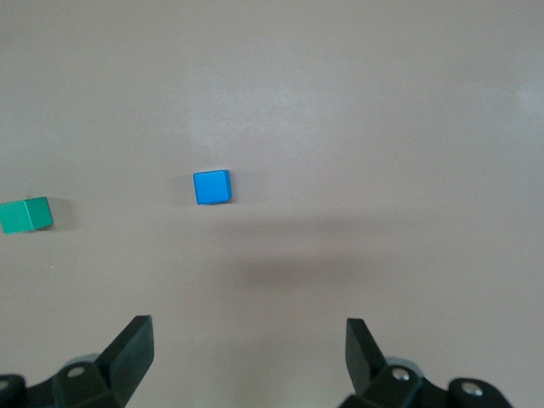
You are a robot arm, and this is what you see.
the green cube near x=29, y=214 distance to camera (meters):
0.524
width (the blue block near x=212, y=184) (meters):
0.056
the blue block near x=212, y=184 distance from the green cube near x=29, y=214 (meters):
0.302
